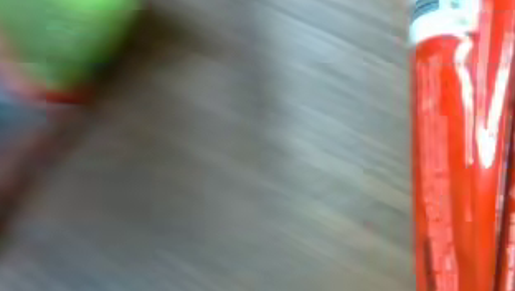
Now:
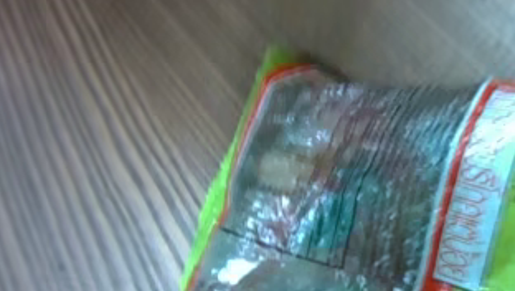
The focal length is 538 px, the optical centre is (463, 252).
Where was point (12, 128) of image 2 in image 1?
out of view
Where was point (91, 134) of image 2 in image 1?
out of view
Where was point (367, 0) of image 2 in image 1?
out of view
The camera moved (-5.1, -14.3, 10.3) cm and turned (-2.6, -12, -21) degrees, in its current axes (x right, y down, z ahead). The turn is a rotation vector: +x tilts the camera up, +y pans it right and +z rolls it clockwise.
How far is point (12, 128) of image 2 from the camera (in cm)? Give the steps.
Same point in image 1: out of view, so can't triangulate
Estimated depth ~ 23.6 cm
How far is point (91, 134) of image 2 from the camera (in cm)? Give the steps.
Same point in image 1: out of view, so can't triangulate
Estimated depth ~ 21.7 cm
